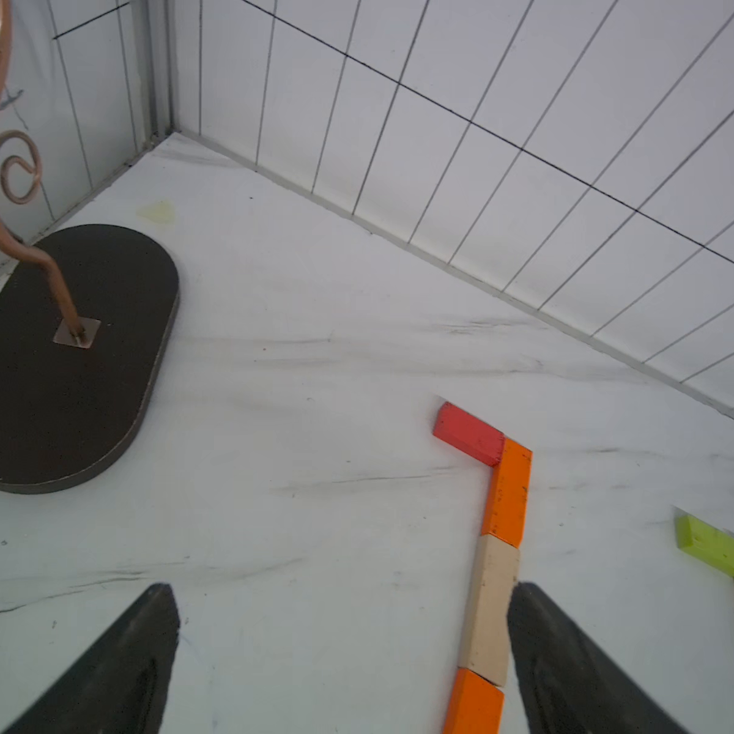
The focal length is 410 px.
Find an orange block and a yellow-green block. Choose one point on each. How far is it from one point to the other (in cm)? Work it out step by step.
Orange block: pixel (477, 699), depth ≈ 26.8 cm
Yellow-green block: pixel (709, 544), depth ≈ 38.5 cm
Difference across the image ≈ 26.3 cm
Depth difference = 38.5 − 26.8 = 11.7 cm
Total distance = √(difference across the image² + depth difference²) = √(26.3² + 11.7²) = 28.8 cm
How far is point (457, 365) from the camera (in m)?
0.423
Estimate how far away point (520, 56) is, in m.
0.344
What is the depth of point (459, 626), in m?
0.298
